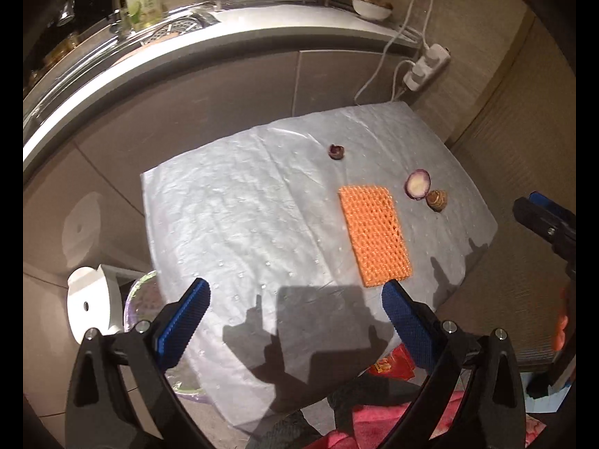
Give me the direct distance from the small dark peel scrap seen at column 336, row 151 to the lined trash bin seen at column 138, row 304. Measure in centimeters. approximately 50.8 centimeters
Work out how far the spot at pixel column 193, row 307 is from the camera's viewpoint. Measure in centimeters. approximately 8.9 centimeters
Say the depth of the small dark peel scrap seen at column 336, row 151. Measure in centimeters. approximately 30.9 centimeters
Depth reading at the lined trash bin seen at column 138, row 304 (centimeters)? approximately 35.7 centimeters
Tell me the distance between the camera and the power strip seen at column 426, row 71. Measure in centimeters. approximately 34.8 centimeters
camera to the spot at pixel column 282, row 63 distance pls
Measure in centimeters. approximately 30.9 centimeters
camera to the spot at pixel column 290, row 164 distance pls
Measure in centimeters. approximately 30.1 centimeters
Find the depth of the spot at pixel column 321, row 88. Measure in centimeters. approximately 40.2 centimeters
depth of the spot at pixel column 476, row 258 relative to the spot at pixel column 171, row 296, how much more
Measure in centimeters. approximately 5.7 centimeters
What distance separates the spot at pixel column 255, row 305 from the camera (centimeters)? approximately 22.3 centimeters
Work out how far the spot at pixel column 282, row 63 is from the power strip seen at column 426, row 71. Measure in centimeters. approximately 35.9 centimeters
